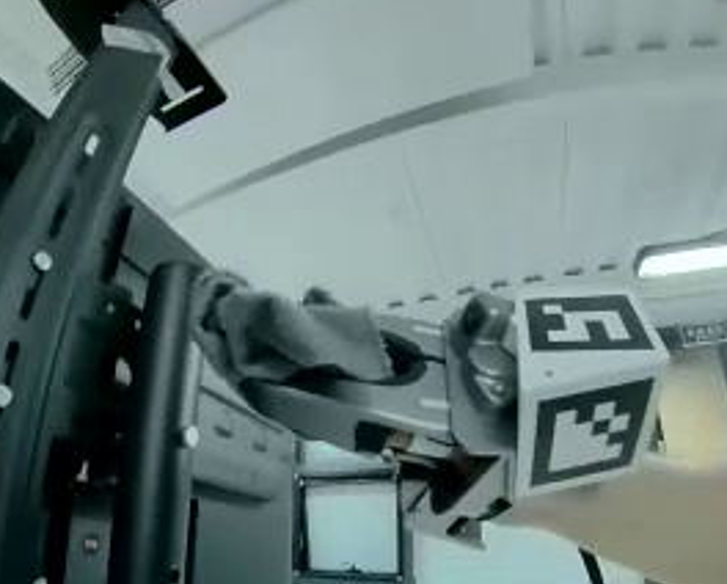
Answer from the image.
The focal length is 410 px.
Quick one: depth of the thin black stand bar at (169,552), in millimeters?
Roughly 194 millimeters.
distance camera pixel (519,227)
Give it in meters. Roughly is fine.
2.57 meters from the camera.
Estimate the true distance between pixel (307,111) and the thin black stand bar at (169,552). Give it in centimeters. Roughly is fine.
Somewhere around 150 centimeters.
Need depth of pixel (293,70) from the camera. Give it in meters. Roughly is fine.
Pixel (293,70) sits about 1.33 meters away.
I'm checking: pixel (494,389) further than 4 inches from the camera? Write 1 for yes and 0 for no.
1
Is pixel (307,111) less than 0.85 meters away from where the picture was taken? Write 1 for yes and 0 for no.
0
